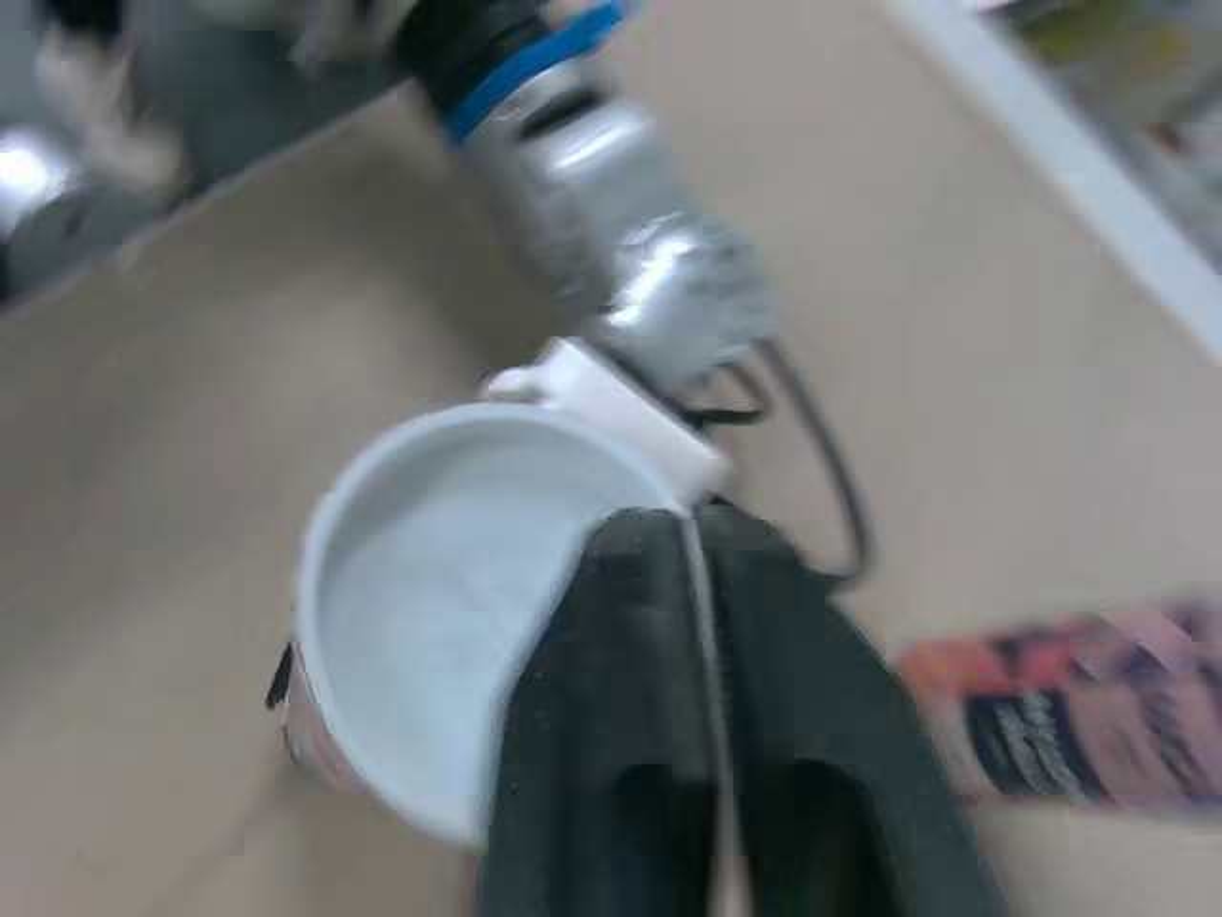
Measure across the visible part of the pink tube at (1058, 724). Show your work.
Actual size ≈ 5.7 cm
Opposite edges: (1058, 621), (1058, 797)
Size in the image = 797 - 621 = 176 px
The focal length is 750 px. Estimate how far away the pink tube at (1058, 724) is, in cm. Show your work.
Distance = focal length * actual size / size in the image = 750 * 5.7 / 176 = 24.3 cm
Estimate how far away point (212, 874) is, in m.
0.20
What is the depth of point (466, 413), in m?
0.10
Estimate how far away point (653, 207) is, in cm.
24.9
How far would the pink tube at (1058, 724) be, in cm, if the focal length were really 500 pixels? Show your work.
Distance = focal length * actual size / size in the image = 500 * 5.7 / 176 = 16.2 cm
